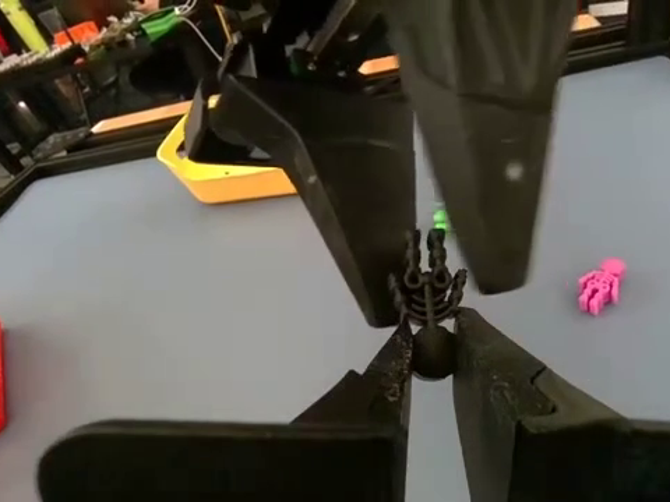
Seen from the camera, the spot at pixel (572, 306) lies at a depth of 23.3 cm.
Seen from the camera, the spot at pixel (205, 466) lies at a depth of 3.6 cm.
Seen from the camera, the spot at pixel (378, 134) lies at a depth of 14.0 cm.
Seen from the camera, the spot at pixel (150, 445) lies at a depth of 3.6 cm.
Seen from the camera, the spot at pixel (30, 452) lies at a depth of 27.4 cm.
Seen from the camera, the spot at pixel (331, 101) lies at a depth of 13.7 cm.
